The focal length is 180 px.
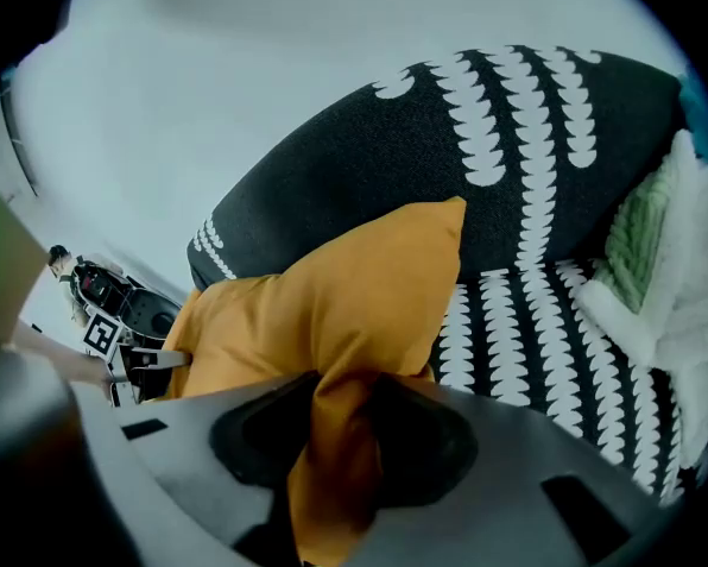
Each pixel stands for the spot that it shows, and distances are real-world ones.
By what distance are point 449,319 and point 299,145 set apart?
1.112 ft

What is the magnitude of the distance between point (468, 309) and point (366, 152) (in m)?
0.264

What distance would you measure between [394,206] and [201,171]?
0.420m

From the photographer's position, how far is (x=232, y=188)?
301 mm

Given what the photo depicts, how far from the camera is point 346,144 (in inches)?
7.29

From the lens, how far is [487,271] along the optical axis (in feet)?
0.814

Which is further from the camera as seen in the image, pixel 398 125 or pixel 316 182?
pixel 316 182

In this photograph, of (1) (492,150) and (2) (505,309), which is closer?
(1) (492,150)

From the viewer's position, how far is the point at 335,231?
261 millimetres

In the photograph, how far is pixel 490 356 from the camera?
0.195m

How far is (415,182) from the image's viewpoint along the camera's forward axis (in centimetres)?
18.9

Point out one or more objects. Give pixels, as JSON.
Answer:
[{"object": "pillow", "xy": [349, 283]}]

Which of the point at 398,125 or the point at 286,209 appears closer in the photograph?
the point at 398,125

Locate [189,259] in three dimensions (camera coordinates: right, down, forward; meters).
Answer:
(-0.578, -0.083, 0.494)

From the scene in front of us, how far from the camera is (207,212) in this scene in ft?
1.239

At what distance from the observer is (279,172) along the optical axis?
0.234 m

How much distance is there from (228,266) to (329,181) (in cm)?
37.7

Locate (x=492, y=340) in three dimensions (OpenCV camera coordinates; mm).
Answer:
(188, 77, 205)
